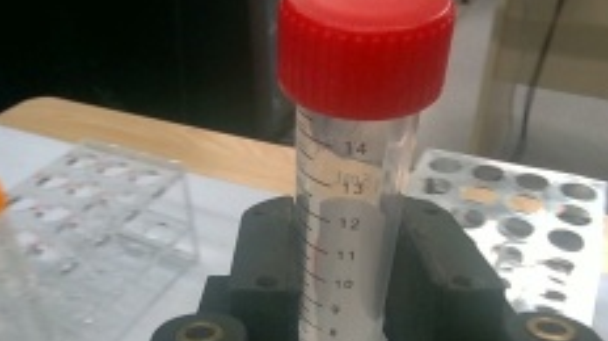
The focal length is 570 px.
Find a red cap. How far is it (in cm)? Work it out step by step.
Position in the image: (365, 14)
Endpoints: (279, 43), (449, 43)
Apparent size = 449 − 279 = 170 px
Actual size ≈ 1.9 cm
Depth = focal length × actual size / apparent size = 570 × 1.9 / 170 = 6.4 cm
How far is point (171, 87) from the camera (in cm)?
145.3
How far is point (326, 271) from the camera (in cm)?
8.3
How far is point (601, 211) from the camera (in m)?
0.29
